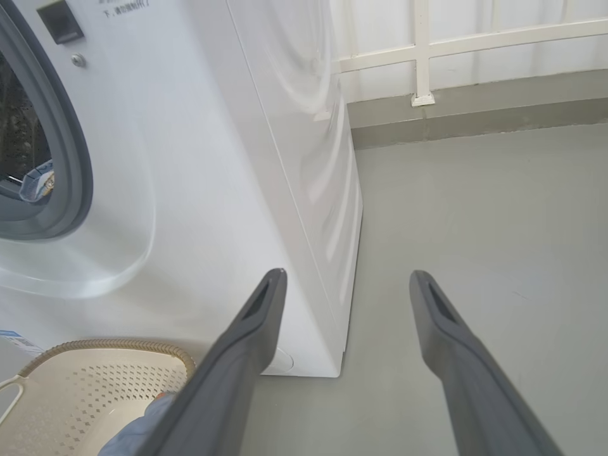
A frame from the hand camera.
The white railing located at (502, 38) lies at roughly 31 inches from the camera.
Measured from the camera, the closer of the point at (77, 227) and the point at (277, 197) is the point at (277, 197).
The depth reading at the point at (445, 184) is 28 inches.
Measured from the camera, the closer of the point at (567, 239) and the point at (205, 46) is the point at (205, 46).
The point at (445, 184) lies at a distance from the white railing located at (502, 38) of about 18 inches.
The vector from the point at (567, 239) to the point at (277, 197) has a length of 21 inches.
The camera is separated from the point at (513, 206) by 23 inches.
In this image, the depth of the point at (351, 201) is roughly 22 inches.
